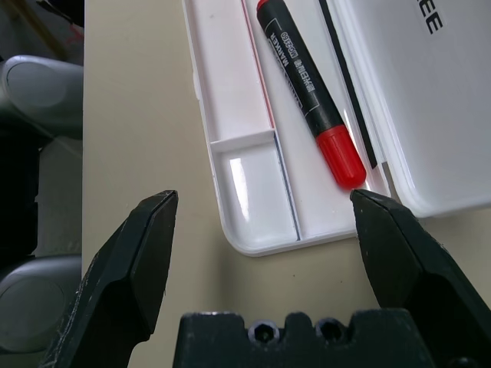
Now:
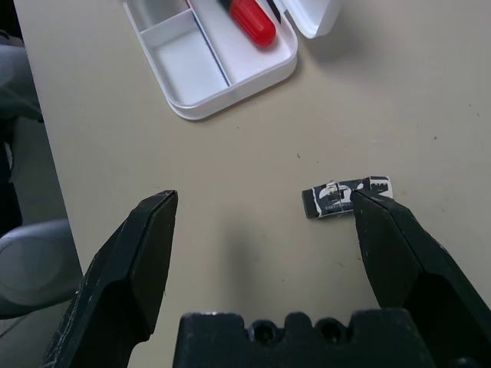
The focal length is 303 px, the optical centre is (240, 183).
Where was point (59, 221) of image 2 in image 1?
[72, 259]
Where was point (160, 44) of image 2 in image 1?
[228, 151]
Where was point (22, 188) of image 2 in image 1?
[47, 172]
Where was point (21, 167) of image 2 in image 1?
[51, 150]
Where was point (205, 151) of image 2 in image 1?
[252, 298]
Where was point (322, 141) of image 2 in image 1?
hidden
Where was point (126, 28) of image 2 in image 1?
[194, 121]
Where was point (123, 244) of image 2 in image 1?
on the gripper
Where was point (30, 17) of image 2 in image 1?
[94, 81]
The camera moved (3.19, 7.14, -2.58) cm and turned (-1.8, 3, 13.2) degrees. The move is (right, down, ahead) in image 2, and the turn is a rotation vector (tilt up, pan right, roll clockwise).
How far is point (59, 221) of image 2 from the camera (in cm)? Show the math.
In image 1: (72, 259)
Lens distortion: small
Without the rotation = (72, 259) rotated by (1.8, -3, -13.2) degrees = (74, 290)
Parallax in y = 290 − 221 = 69 px
Pixels from centre = 290 − 183 = 107 px
Depth = (focal length × move down − pixels from centre × move ahead) / parallax = (303 × 7.14 − 107 × (-2.58)) / 69 = (2163.42 − (-276.06)) / 69 = 2439.48 / 69 = 35.4 cm
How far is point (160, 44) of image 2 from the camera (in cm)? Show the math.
In image 1: (228, 151)
Lens distortion: small
Without the rotation = (228, 151) rotated by (1.8, -3, -13.2) degrees = (204, 147)
Parallax in y = 147 − 44 = 103 px
Pixels from centre = 147 − 183 = -36 px
Depth = (focal length × move down − pixels from centre × move ahead) / parallax = (303 × 7.14 − (-36) × (-2.58)) / 103 = (2163.42 − 92.88) / 103 = 2070.54 / 103 = 20.1 cm
